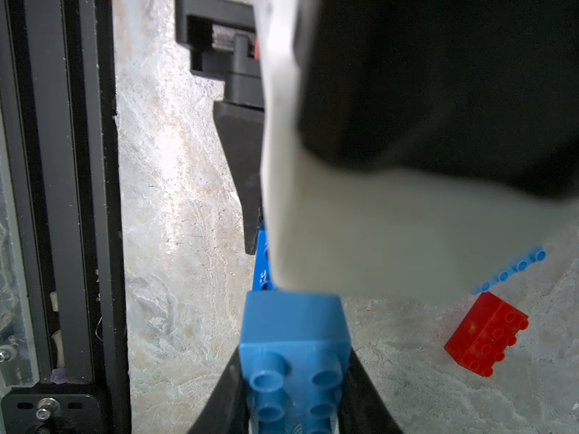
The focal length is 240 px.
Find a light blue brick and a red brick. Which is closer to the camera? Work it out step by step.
Light blue brick: pixel (293, 330), depth ≈ 7.6 cm
Red brick: pixel (485, 334), depth ≈ 20.5 cm
Comparison: 7.6 < 20.5
Closer: light blue brick
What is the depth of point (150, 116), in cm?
16.0
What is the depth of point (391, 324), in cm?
21.5
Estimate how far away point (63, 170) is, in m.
0.161
